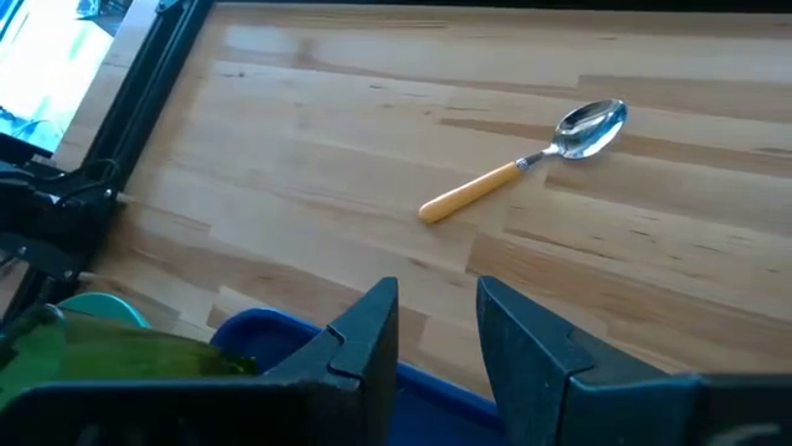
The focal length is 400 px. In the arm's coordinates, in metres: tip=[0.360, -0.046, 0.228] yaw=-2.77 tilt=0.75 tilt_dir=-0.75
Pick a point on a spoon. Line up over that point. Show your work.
Spoon: pixel (520, 167)
Where the gripper would land: (529, 331)
Offset right in the image ≈ 0.004 m
Offset up in the image ≈ 0.140 m
Image right, in the arm's axes = (cos(yaw), sin(yaw)) = (cos(-2.77), sin(-2.77)) = (-0.932, -0.363)
Image up, in the arm's axes = (-sin(yaw), cos(yaw)) = (0.363, -0.932)
Move = offset right × image right + offset up × image up = 0.004 × (-0.932, -0.363) + 0.140 × (0.363, -0.932) = (0.047, -0.132) m
Target = tip + move = (0.360, -0.046) + (0.047, -0.132) = (0.407, -0.178) m
Length of the move = √(0.047² + (-0.132)²) = 0.140 m
Lined up already (within 0.02 m)? 0.140 ≥ 0.02, so no
